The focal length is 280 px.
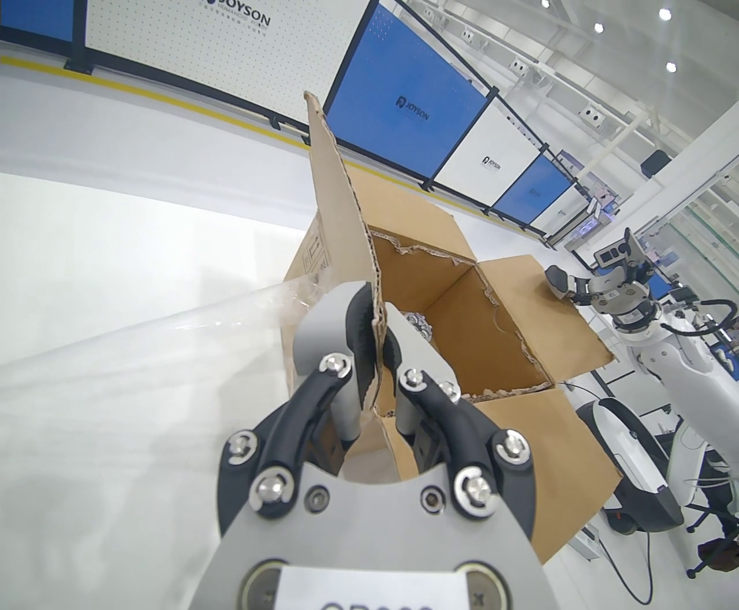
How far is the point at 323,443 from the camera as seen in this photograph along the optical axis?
8.1 cm

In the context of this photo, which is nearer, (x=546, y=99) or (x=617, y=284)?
(x=617, y=284)

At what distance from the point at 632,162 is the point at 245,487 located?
699.5 cm

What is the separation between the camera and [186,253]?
14.66 inches

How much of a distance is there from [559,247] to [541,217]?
3.354 feet

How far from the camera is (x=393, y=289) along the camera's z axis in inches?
17.72

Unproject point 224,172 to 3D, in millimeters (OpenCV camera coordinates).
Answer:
(-835, -734, 1485)

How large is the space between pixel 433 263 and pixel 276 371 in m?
0.273

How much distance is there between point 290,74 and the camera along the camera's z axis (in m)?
1.792

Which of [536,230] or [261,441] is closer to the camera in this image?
[261,441]

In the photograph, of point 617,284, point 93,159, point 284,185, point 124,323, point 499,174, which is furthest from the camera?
point 499,174

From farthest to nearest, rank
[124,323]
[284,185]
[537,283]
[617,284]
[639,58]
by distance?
1. [639,58]
2. [284,185]
3. [537,283]
4. [617,284]
5. [124,323]

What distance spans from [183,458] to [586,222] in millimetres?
5813

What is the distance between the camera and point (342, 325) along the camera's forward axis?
0.330 ft

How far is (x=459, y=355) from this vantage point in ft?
1.469

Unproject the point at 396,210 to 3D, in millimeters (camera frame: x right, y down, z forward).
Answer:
(32, -142, 414)

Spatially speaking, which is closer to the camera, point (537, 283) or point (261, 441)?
point (261, 441)

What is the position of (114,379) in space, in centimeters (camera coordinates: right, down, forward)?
(-25.1, 7.1, 25.1)

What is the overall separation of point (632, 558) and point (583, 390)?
1.094 m

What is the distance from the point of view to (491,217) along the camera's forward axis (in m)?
3.841

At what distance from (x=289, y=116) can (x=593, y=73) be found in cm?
618.0

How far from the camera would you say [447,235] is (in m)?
0.453

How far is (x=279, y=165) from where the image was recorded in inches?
71.03
